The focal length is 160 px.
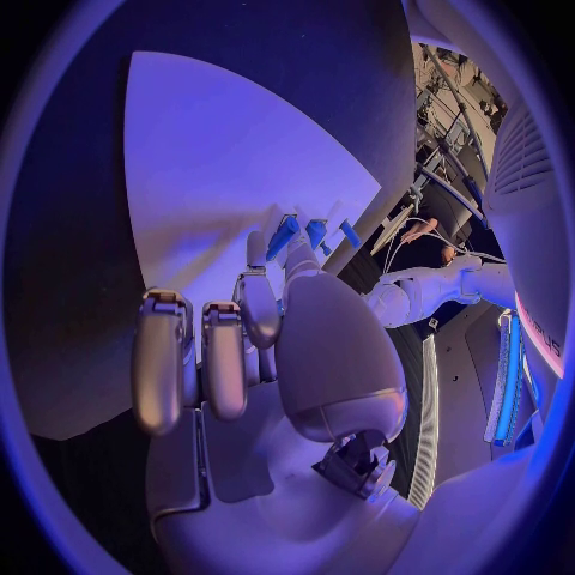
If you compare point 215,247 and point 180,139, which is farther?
point 215,247

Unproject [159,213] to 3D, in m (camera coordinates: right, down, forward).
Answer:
(-0.072, -0.034, 0.075)

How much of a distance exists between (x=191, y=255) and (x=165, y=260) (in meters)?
0.02

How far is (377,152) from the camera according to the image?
0.597 feet

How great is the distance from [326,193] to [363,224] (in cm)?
29.7

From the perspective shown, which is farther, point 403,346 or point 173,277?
point 403,346

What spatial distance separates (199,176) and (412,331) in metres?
3.38

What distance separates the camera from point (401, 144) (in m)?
0.20

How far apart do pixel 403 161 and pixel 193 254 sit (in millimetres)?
428

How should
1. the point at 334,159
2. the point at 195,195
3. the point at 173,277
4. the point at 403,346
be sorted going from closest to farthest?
1. the point at 195,195
2. the point at 173,277
3. the point at 334,159
4. the point at 403,346

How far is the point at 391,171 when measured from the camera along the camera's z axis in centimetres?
26.4

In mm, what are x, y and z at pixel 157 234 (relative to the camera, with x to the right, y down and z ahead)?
(-79, -26, 82)

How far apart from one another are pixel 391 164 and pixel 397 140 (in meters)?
0.06

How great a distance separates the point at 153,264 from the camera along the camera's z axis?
0.09 m

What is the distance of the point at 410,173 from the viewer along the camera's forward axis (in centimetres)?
36.8

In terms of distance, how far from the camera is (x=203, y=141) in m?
0.07

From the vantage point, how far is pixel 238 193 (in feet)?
0.35

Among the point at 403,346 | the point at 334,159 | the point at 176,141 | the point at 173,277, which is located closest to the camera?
the point at 176,141

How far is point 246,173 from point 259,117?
0.03 metres

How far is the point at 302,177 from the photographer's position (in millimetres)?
135

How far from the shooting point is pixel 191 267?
124 mm

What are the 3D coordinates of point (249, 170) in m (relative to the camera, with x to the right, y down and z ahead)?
(-0.023, -0.064, 0.098)

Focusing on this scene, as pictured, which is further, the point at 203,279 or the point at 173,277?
the point at 203,279
